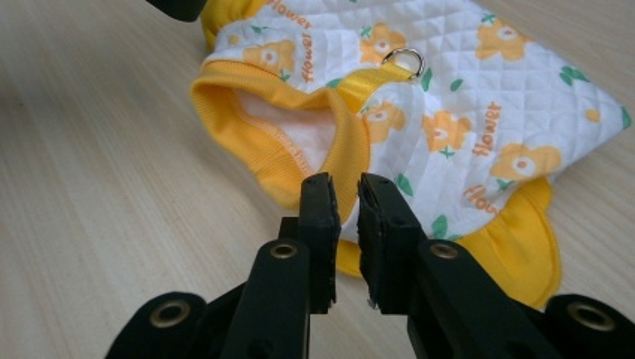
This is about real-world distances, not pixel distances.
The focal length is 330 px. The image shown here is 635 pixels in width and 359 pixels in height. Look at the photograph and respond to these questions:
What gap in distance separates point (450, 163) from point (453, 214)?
0.030 meters

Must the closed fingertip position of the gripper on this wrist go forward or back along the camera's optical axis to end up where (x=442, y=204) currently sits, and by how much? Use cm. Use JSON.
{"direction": "forward", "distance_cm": 4.0}

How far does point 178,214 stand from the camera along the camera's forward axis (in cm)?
17.9

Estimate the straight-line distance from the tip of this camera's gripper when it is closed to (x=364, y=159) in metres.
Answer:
0.039

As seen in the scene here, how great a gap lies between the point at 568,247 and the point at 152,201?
0.722ft

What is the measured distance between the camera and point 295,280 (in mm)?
60

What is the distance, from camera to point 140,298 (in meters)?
0.159

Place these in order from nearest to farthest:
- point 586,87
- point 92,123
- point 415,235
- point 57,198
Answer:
point 415,235 → point 586,87 → point 57,198 → point 92,123

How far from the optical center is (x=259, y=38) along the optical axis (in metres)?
0.192

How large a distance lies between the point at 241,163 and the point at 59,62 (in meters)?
0.179

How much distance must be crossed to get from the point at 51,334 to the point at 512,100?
25.3 cm

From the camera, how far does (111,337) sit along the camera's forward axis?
5.99 inches

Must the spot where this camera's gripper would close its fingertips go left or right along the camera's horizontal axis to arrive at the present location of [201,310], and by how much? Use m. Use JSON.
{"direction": "left", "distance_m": 0.029}

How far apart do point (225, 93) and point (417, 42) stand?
11.8cm

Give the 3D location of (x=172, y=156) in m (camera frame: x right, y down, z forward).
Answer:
(-0.088, -0.014, 0.198)

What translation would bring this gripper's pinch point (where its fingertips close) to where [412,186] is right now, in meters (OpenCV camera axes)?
(0.039, -0.003, 0.049)

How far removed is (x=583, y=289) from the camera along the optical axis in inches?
5.92

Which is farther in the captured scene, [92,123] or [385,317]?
[92,123]

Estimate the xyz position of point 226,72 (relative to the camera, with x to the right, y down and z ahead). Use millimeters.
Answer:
(-47, -56, 170)

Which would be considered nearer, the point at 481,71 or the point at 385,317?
the point at 385,317

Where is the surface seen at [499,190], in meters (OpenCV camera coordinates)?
(0.082, 0.005, 0.146)

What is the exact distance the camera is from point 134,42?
0.250 m

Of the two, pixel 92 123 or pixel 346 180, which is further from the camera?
pixel 92 123

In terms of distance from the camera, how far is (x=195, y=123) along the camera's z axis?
209 mm

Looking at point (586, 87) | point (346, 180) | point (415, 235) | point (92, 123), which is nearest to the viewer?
point (415, 235)

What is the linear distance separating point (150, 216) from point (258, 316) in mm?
152

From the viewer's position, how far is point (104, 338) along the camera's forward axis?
152 millimetres
